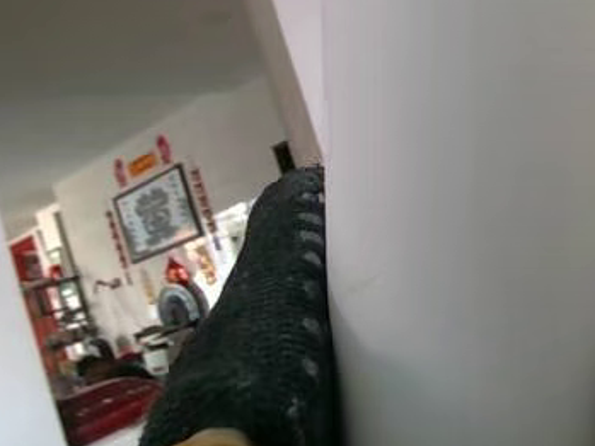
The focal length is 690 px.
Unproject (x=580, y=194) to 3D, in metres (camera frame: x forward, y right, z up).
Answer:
(0.059, 0.025, 0.002)

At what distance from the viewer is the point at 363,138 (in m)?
0.061

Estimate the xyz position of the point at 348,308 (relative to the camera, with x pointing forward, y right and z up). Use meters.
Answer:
(0.064, 0.005, -0.008)

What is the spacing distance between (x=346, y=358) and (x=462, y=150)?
2.2 centimetres

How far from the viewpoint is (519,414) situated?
0.059m

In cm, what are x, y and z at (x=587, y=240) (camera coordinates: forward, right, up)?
(6.0, 2.6, -0.2)

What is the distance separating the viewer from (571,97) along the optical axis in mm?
58

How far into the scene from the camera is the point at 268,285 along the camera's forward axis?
0.218 ft

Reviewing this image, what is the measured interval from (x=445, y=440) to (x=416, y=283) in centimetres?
1.4

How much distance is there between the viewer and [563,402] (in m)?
0.060

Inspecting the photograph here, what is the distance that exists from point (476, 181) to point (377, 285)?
1.3 centimetres

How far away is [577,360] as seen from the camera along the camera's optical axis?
60mm

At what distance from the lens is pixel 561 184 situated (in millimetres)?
58

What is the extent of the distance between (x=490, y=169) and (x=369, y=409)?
0.024 m

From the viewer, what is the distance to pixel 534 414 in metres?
0.059

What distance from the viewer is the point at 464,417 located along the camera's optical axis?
6.0 cm
